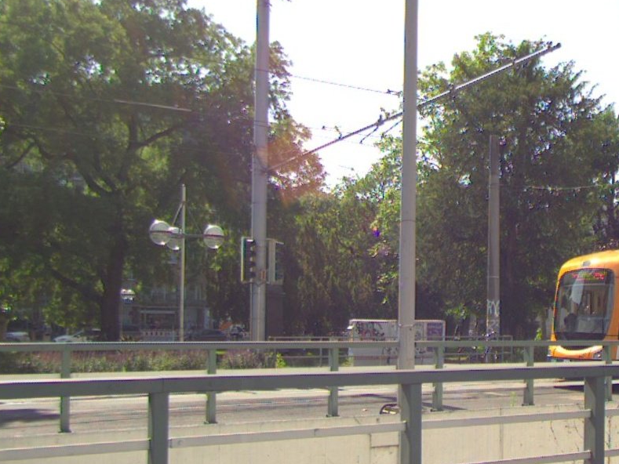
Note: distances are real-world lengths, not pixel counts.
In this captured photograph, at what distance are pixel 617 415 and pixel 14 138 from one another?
132ft

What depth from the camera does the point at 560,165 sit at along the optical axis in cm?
2671

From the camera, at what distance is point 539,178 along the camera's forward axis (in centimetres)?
3029

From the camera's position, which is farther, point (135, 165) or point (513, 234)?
point (135, 165)

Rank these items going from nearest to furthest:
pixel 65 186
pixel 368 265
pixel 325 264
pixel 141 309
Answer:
pixel 65 186 → pixel 325 264 → pixel 368 265 → pixel 141 309

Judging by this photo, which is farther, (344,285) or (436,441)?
(344,285)

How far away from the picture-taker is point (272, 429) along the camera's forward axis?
346 inches

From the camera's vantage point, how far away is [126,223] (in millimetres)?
37207

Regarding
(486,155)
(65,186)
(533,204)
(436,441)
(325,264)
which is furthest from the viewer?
(325,264)

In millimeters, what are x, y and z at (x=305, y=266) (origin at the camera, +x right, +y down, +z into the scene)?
(-118, 1854, 43539)

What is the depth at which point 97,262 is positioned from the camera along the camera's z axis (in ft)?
142

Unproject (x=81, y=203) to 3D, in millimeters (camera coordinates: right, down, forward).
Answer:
(-9017, -1001, 33068)

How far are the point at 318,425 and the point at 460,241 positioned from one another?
23.0m

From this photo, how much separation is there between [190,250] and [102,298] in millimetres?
5203

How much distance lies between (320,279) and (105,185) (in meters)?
11.7

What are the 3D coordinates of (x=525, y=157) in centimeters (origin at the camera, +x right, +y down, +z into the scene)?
(778, -261, 2743)

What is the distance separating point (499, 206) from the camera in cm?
2787

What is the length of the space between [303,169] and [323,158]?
5.47ft

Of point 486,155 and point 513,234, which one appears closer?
point 486,155

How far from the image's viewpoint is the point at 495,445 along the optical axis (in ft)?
32.6

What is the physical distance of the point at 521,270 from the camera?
29.7m

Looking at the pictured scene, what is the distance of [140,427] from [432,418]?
11.7 ft

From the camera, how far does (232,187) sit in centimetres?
3793
